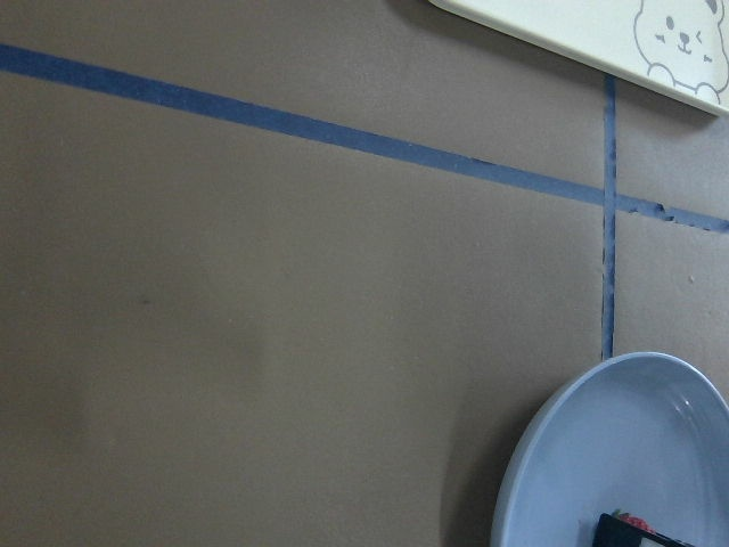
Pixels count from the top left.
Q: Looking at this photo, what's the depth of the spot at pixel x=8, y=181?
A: Roughly 185 millimeters
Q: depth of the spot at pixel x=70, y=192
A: Roughly 193 millimeters
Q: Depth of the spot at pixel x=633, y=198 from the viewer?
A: Roughly 330 millimeters
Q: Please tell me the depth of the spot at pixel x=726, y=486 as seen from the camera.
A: Roughly 330 millimeters
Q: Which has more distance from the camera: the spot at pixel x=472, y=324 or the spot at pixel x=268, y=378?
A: The spot at pixel x=472, y=324
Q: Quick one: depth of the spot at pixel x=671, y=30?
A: Roughly 354 millimeters
